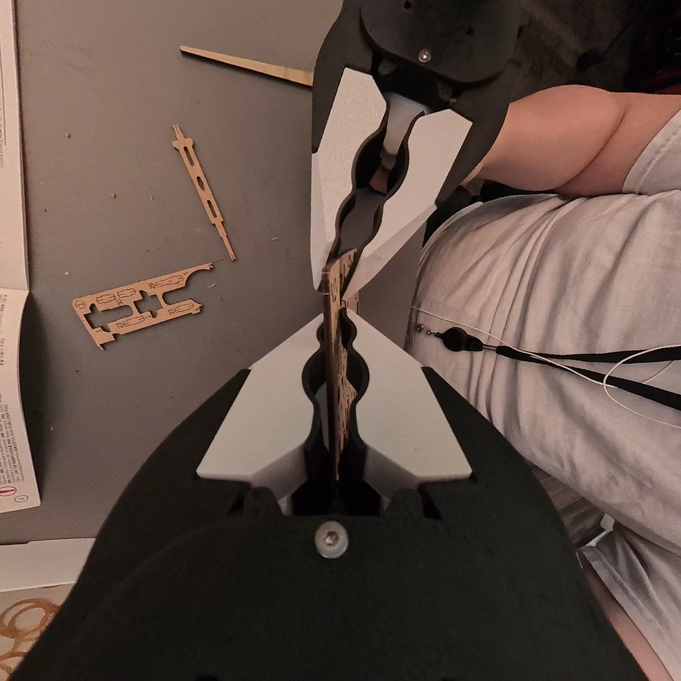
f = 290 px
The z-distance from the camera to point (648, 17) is 47.6 inches.
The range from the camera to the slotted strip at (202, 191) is 7.3 inches.
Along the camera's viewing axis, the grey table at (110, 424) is 7.9 inches out.
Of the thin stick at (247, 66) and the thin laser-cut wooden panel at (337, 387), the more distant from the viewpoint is the thin stick.
